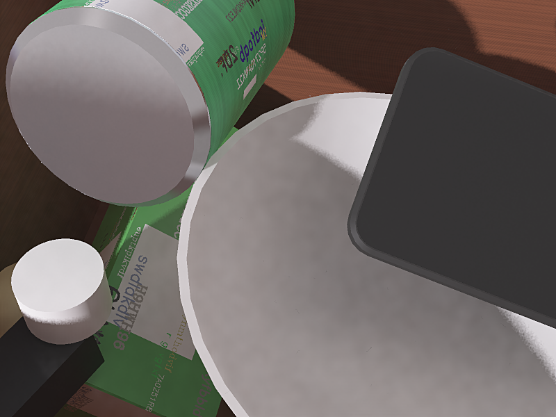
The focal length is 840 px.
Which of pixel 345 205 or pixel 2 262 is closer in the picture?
pixel 345 205

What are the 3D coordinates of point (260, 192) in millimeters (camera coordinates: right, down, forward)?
(-6, -6, 308)

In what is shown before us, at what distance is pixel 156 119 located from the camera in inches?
10.57

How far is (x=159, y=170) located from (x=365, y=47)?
18.5 cm

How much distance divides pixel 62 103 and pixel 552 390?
19.7 centimetres

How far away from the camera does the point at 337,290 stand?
0.311 meters

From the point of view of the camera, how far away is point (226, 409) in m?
0.448

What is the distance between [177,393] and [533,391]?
0.151m

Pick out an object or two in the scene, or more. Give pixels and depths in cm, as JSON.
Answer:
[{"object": "cylinder", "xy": [62, 290], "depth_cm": 31.8}, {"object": "can", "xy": [140, 88], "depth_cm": 26.4}]

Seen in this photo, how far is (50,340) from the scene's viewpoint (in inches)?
12.89

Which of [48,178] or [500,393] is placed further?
[48,178]

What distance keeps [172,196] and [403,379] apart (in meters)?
0.104

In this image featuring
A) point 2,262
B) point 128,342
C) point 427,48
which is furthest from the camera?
point 2,262

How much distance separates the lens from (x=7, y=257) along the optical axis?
43.3 cm

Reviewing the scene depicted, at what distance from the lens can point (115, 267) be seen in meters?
0.372

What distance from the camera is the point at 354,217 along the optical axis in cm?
27.3

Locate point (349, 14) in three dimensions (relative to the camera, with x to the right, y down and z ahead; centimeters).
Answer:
(3.5, -9.6, 41.2)

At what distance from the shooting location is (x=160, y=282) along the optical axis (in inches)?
14.96
